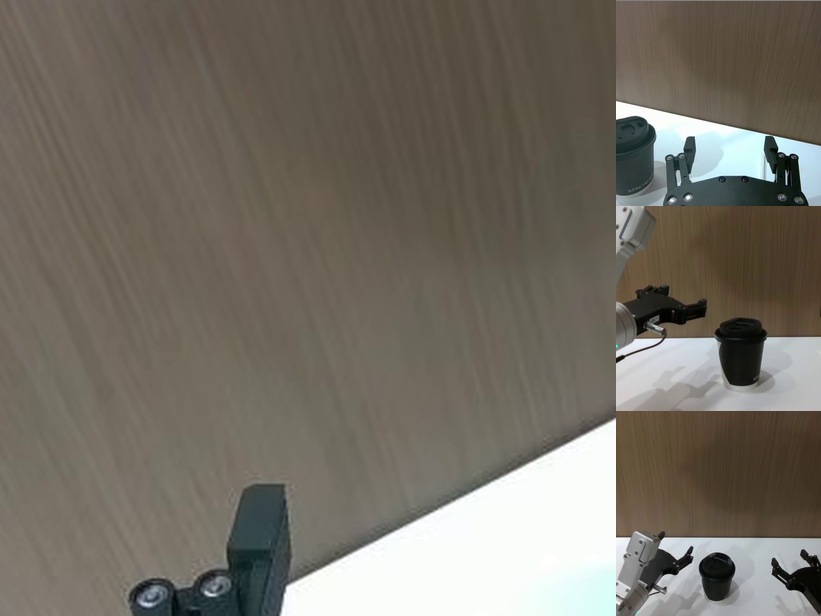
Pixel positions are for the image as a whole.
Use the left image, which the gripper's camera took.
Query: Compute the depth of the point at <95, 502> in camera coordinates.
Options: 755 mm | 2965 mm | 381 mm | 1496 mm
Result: 381 mm
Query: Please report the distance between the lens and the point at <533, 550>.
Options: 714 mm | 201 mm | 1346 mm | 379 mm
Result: 379 mm
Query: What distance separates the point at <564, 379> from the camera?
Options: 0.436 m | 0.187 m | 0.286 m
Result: 0.436 m
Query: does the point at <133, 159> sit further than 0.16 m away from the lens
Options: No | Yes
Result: Yes
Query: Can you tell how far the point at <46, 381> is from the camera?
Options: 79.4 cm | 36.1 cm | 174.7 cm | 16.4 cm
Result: 36.1 cm
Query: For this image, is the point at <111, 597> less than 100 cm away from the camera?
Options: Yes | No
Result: Yes
